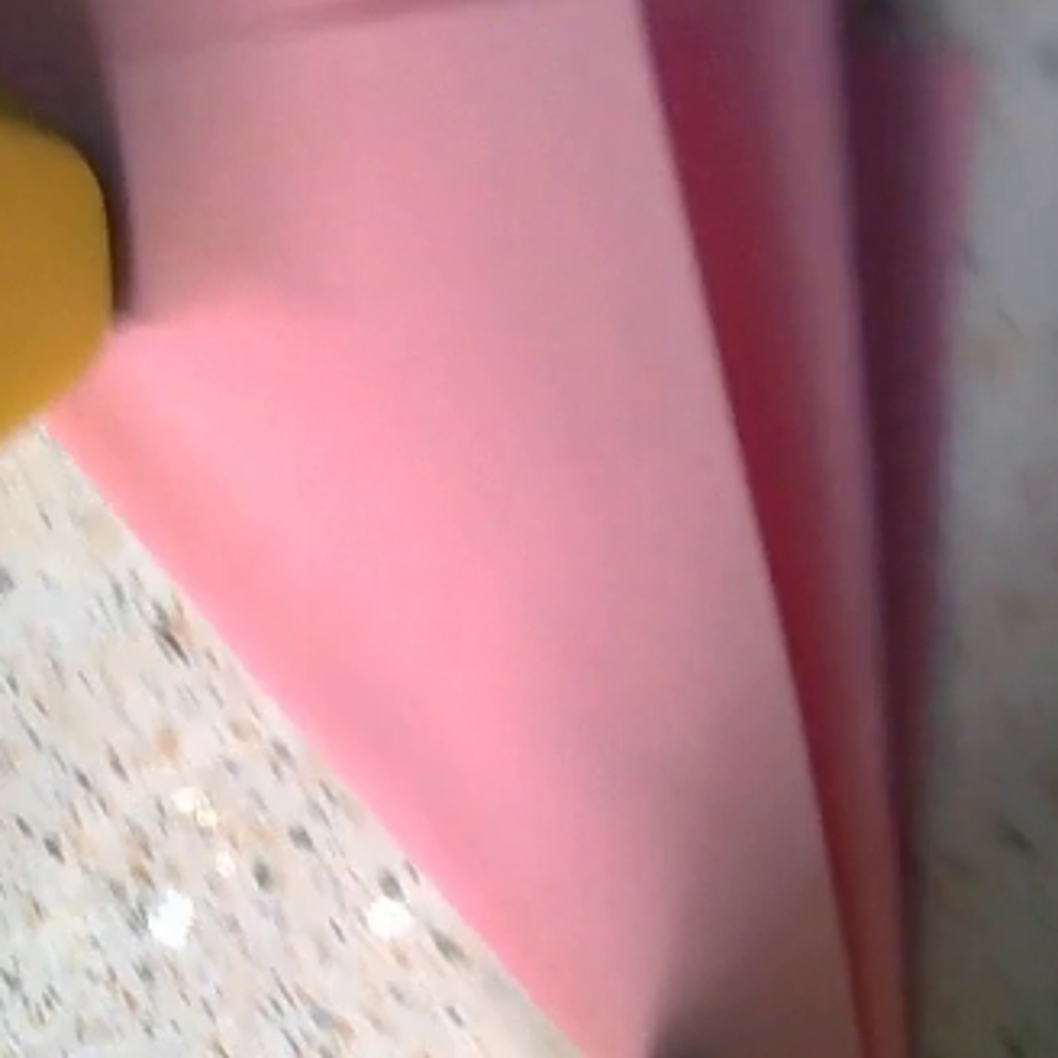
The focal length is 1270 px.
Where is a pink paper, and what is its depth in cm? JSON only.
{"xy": [404, 420], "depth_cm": 7.9}
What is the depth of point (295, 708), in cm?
9.8
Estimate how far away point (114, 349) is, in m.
0.091
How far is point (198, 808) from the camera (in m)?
0.112
